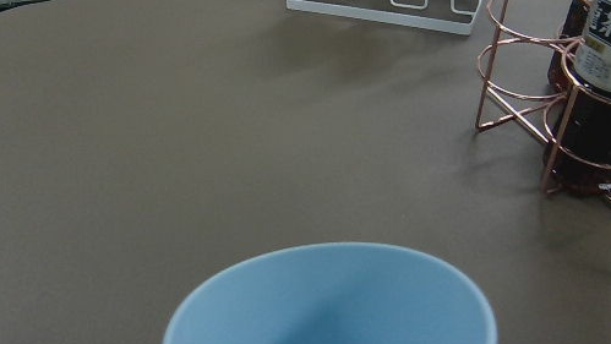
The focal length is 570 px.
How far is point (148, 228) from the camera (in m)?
0.474
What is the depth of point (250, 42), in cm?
66.5
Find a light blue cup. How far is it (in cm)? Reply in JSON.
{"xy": [329, 329], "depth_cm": 18.1}
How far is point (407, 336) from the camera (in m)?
0.173
